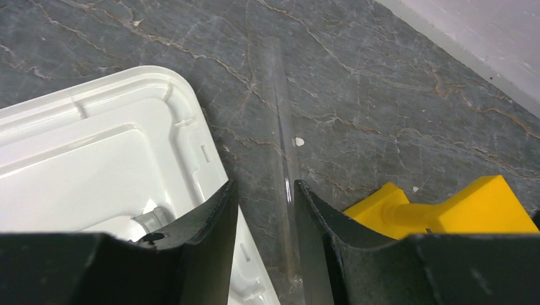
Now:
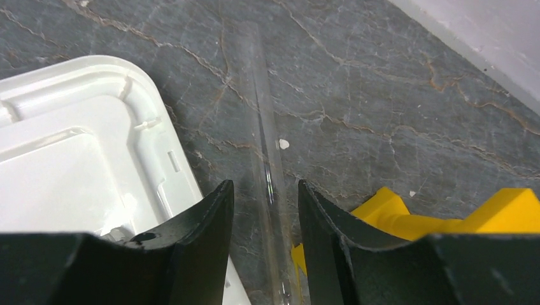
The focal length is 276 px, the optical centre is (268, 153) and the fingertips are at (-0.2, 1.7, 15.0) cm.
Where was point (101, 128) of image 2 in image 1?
[148, 124]
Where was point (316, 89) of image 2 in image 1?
[329, 95]
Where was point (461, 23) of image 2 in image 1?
[467, 36]
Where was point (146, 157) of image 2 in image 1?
[183, 150]
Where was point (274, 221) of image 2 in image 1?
[289, 208]
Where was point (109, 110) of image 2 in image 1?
[155, 110]
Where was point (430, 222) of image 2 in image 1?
[423, 208]
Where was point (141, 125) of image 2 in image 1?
[180, 123]
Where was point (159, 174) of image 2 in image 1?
[193, 164]
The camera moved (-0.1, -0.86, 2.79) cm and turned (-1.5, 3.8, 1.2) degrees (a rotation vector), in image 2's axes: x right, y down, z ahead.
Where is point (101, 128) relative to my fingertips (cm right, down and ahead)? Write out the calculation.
In image 1: (148, 124)
Lens distortion: small
With the camera's turn undone = (148, 124) rotated by (1.5, -3.8, -1.2) degrees = (124, 118)
Shift in x = 124 - 101 = 23 px
Pixels from centre = 124 - 268 = -144 px
Depth = (focal length * move right - pixels from centre * move ahead) / shift = (276 * (-0.1) - (-144) * 2.79) / 23 = (-27.6 - (-401.76)) / 23 = 374.16 / 23 = 16.3 cm
Right of the camera = (x - centre x) * depth / focal length = (101 - 268) * 16.3 / 276 = -9.9 cm
Down from the camera = (y - centre y) * depth / focal length = (128 - 153) * 16.3 / 276 = -1.5 cm
Offset = (right, down, depth) - fingertips = (-9.9, -1.5, 16.3) - (-0.2, 1.7, 15.0) = (-9.7, -3.2, 1.3) cm
If I closed now, would that point be between the fingertips? no
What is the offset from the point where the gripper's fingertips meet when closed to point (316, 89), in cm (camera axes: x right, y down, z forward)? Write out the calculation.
In image 1: (329, 95)
Lens distortion: small
With the camera's turn undone = (329, 95) rotated by (1.5, -3.8, -1.2) degrees = (309, 87)
Shift in x = 309 - 316 = -7 px, too small to triangulate
Depth ≈ 19.4 cm
Right of the camera = (x - centre x) * depth / focal length = (316 - 268) * 19.4 / 276 = 3.4 cm
Down from the camera = (y - centre y) * depth / focal length = (89 - 153) * 19.4 / 276 = -4.5 cm
Offset = (right, down, depth) - fingertips = (3.4, -4.5, 19.4) - (-0.2, 1.7, 15.0) = (3.6, -6.2, 4.4) cm
If I closed now, would that point be between the fingertips? no
